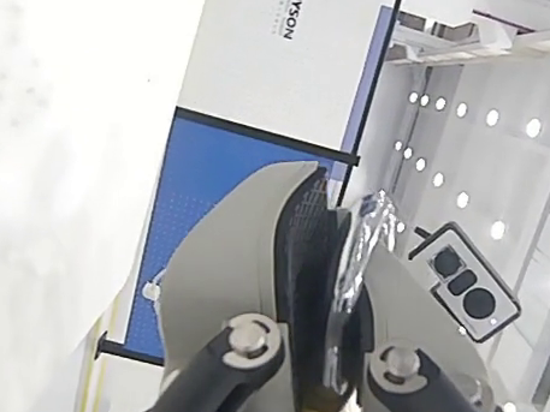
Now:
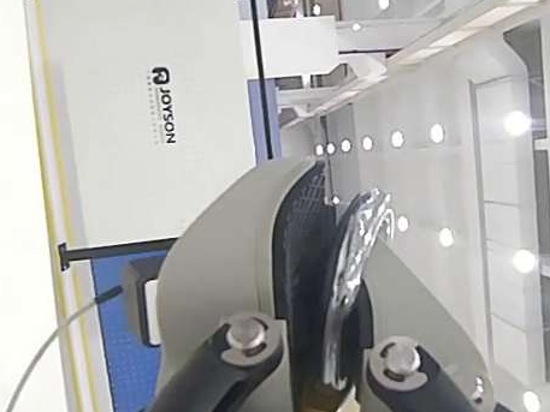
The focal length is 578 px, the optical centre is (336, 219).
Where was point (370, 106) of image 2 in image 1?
[479, 75]
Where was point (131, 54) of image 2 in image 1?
out of view
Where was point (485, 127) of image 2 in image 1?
out of view
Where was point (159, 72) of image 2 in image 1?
out of view
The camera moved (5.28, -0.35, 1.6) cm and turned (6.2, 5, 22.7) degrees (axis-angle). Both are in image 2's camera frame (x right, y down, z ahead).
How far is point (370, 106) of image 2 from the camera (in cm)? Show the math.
Match in image 1: (479, 75)
Lens distortion: small
Corrected for the turn = (479, 75) rotated by (-6.2, -5, -22.7) degrees = (373, 108)
Disparity in x = 373 - 370 = 3 px, too small to triangulate
Depth ≈ 712.6 cm
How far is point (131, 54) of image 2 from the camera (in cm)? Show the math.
Match in image 1: out of view, so can't triangulate
Depth ≈ 285.5 cm
